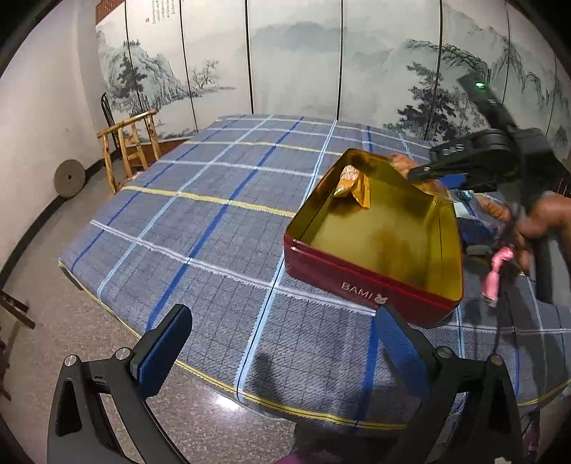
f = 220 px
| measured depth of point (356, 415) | 5.0 inches. |
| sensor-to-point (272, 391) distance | 5.7 inches. |
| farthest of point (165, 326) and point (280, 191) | Point (280, 191). |
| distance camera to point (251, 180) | 13.7 inches. |
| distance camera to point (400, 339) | 3.1 inches. |
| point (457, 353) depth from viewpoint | 5.8 inches. |
